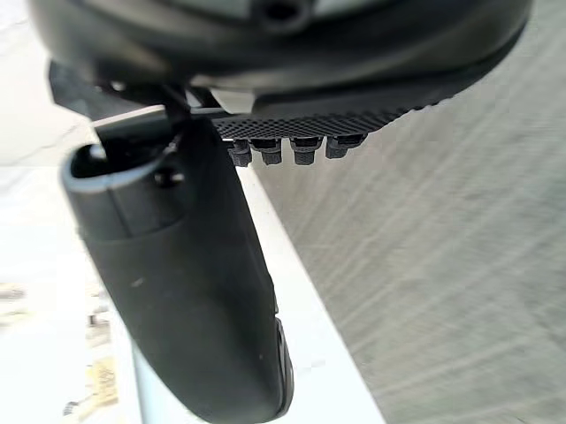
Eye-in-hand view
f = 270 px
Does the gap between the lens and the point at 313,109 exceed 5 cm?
Yes.
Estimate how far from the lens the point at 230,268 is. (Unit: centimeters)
Around 6 cm.
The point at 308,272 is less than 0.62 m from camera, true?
No.
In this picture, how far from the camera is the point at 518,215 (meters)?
Around 0.54 m.
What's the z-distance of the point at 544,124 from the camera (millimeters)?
Around 497 mm.
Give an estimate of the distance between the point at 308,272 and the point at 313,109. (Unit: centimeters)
Around 114 cm.
